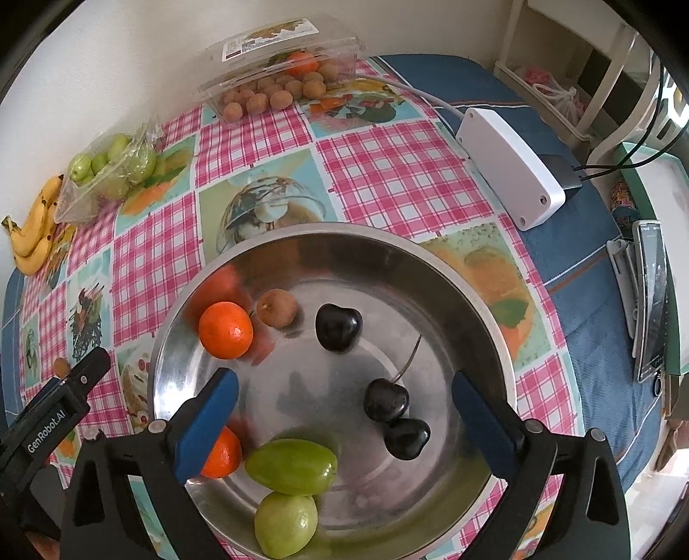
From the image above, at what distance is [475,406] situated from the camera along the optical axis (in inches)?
3.32

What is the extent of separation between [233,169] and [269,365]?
0.18 metres

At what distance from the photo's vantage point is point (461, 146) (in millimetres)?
210

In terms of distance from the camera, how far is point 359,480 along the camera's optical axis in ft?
0.48

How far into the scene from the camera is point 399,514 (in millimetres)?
131

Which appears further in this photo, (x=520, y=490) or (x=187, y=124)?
(x=187, y=124)

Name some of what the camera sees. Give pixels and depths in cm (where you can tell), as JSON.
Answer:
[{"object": "brown longan", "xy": [277, 307], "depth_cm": 15.8}, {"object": "phone", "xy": [653, 297]}, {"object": "steel bowl", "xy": [431, 267], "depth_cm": 14.7}, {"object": "white power box", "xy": [510, 168], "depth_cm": 16.6}]

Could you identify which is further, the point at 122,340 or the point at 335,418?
the point at 122,340

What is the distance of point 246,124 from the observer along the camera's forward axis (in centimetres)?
24.3

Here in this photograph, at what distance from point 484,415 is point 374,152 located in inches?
8.61

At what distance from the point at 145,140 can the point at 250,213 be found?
7.15 inches

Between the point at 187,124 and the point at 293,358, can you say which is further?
the point at 187,124

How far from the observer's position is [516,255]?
17.9 centimetres

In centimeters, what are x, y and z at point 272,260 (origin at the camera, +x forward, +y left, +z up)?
(16.8, 4.6, 2.3)

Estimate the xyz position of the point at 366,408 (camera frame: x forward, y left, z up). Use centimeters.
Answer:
(14.5, -1.4, -6.6)

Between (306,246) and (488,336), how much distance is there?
12.4cm

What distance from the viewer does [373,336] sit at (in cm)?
17.1

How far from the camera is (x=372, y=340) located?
0.17 m
